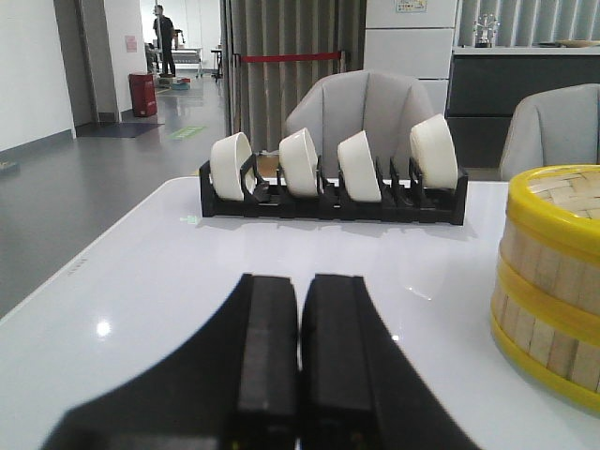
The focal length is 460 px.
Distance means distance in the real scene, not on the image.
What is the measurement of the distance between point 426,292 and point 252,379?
462 mm

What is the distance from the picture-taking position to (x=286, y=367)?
84mm

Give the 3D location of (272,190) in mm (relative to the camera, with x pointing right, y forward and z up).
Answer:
(-49, 784, 23)

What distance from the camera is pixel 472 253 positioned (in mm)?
604

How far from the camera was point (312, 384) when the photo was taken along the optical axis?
7.9 centimetres

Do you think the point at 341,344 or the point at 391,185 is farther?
the point at 391,185

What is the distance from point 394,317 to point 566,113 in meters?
0.821

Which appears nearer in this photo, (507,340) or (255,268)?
(507,340)

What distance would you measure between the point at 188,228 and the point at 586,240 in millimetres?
517

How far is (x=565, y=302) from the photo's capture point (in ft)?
1.139

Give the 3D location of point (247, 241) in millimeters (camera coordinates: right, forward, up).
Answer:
(-76, 644, -52)

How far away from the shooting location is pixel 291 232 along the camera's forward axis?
66.9 centimetres

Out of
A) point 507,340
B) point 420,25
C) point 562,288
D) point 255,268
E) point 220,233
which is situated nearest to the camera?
point 562,288

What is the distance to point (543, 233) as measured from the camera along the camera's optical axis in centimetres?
35.5

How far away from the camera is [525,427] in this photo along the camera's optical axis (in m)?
0.335

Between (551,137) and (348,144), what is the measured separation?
0.584m

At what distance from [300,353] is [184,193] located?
2.548 ft

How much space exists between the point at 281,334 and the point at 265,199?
652 mm

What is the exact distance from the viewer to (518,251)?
0.389 meters

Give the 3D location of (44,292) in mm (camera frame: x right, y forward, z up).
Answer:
(-285, 515, -97)

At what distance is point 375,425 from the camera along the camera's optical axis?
7.1 cm

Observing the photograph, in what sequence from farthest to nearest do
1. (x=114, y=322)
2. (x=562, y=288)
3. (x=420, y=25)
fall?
1. (x=420, y=25)
2. (x=114, y=322)
3. (x=562, y=288)

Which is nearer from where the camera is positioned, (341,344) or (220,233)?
(341,344)
